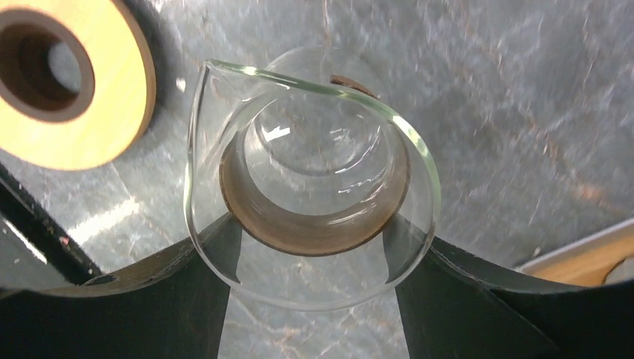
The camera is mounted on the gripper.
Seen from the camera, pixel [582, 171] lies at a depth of 22 cm.
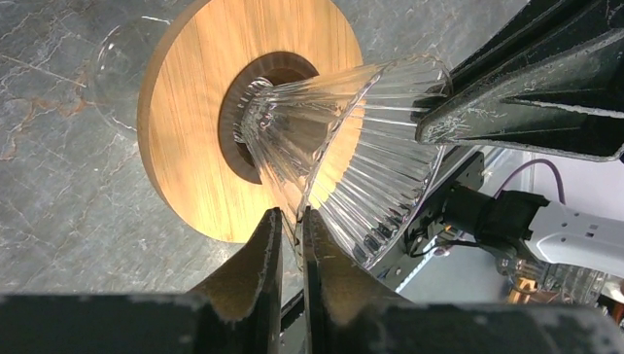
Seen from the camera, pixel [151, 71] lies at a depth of 15 cm.
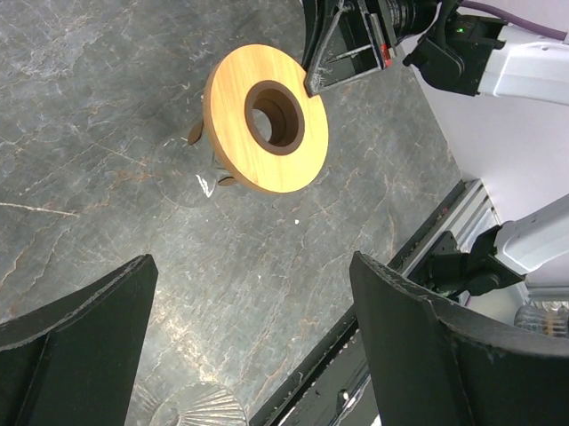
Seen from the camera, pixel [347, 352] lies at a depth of 54 cm.
